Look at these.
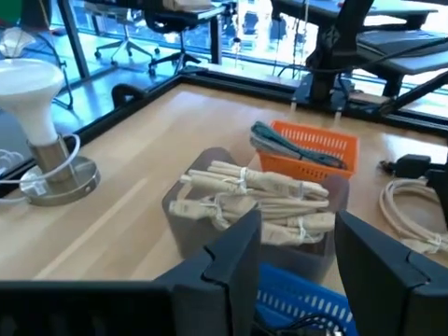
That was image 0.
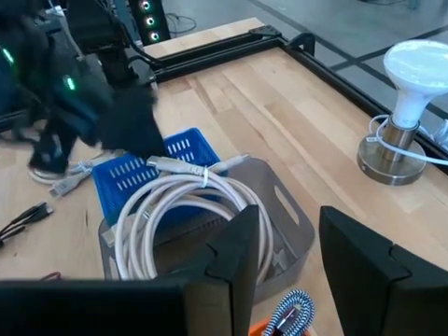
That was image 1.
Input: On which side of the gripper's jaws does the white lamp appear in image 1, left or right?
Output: right
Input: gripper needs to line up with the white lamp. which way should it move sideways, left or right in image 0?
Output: left
